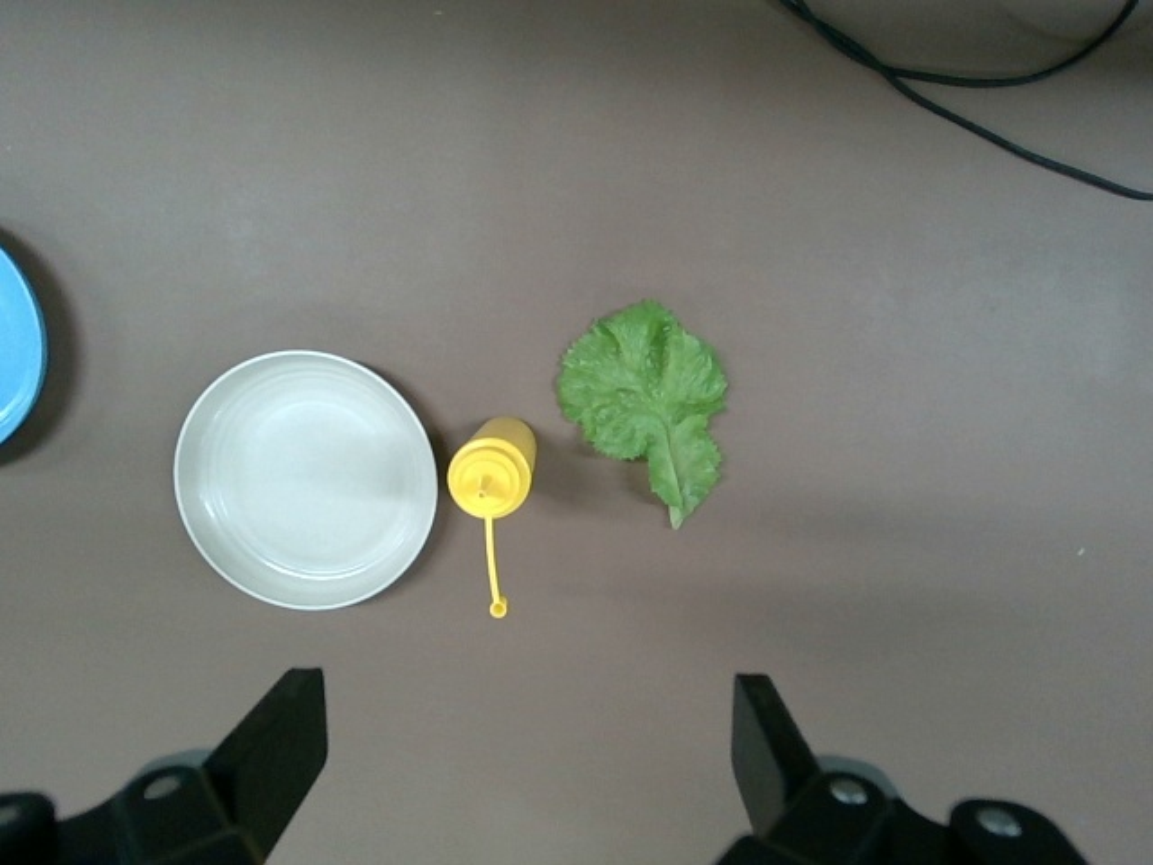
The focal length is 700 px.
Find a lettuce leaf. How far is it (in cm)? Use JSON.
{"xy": [642, 386], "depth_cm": 51.9}
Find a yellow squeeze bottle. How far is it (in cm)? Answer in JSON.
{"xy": [490, 469], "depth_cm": 38.9}
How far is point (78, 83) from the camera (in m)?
0.509
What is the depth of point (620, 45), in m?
0.504
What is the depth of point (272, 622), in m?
0.560
